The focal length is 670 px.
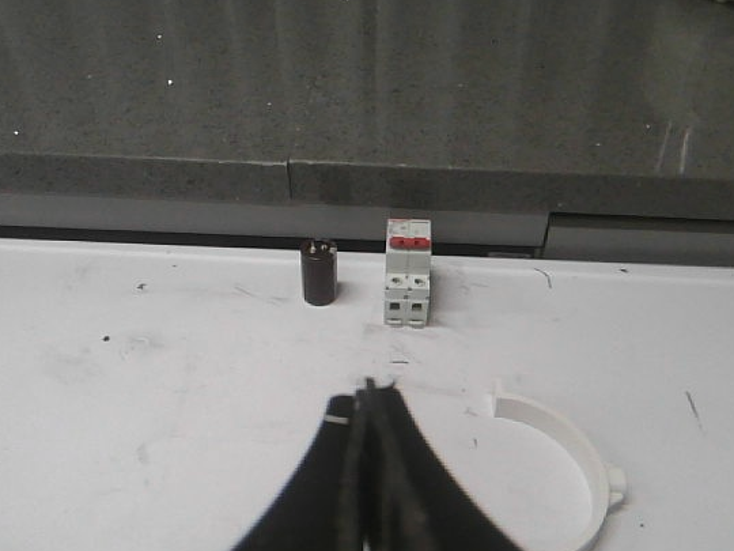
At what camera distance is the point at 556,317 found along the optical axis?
1.821ft

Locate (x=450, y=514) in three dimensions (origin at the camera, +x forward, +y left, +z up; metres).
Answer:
(0.077, -0.009, -0.027)

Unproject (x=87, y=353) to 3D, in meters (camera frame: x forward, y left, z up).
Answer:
(0.519, 0.216, -0.060)

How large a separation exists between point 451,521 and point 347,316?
480 millimetres

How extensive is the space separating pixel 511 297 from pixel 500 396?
129 mm

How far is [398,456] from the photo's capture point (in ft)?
0.296

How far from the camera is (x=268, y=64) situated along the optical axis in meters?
0.717

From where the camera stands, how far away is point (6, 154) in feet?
1.867

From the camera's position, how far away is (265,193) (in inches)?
22.76

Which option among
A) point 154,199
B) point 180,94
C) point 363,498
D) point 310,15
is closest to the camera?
point 363,498

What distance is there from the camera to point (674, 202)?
55.4cm

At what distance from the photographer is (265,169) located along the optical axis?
561 millimetres

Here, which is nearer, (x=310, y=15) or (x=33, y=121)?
(x=33, y=121)

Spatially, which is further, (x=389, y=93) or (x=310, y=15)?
(x=310, y=15)

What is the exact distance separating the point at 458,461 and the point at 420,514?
1.270ft

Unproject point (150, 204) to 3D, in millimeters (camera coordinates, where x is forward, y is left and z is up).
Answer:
(605, 197, 64)

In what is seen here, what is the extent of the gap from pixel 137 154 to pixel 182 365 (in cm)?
18.9

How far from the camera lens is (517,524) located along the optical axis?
0.415 metres

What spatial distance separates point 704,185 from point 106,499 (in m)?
0.496

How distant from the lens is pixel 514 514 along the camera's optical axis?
1.377ft

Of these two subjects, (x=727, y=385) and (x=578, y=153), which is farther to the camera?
(x=578, y=153)

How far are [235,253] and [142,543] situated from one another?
281 mm

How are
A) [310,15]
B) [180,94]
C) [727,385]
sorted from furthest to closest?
1. [310,15]
2. [180,94]
3. [727,385]
